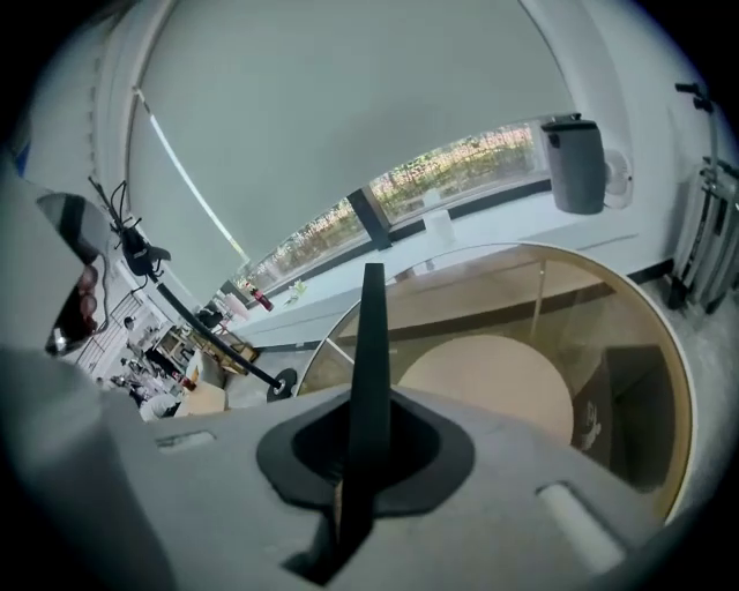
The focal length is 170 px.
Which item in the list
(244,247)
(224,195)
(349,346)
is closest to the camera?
(349,346)

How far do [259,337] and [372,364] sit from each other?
172.6cm

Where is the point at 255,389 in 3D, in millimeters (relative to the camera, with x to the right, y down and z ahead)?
(-1044, 863, 1318)

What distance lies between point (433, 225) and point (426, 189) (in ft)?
1.186

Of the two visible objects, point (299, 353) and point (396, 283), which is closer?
point (396, 283)

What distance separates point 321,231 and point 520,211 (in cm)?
101.3

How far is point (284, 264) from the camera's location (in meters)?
1.295

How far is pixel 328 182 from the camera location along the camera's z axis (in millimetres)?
628

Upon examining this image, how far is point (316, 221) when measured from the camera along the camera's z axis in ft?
3.207

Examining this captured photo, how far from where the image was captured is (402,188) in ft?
2.599

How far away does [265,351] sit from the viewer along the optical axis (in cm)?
168.6

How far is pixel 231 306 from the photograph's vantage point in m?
1.306

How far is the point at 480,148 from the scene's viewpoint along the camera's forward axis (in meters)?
0.582

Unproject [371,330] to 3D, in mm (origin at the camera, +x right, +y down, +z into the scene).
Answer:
(1, 21, 100)

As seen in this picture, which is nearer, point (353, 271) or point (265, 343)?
point (353, 271)

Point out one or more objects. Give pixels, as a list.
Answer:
- round glass table (462, 294)

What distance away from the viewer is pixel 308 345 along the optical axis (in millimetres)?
1251

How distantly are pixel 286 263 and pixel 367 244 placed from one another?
74.5cm
